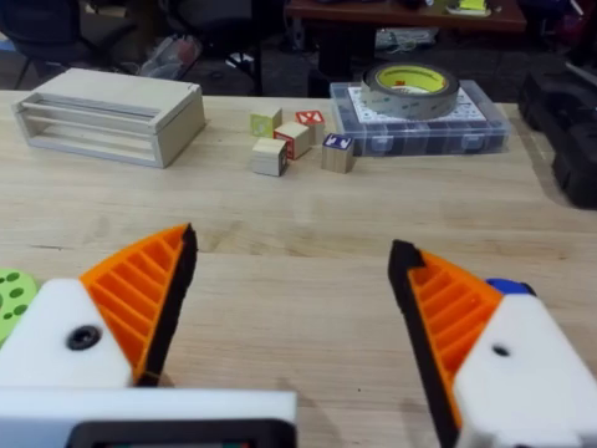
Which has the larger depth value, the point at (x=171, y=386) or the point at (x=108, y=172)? The point at (x=108, y=172), I'd say.
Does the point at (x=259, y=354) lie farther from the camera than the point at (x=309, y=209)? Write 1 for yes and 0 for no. 0
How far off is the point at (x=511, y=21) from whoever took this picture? Roughly 122.1 cm from the viewpoint.
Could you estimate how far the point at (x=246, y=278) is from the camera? 38.1 cm, roughly.
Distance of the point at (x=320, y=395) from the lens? It's about 30.5 cm away.
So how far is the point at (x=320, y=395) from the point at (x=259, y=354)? I get 5.2 cm.
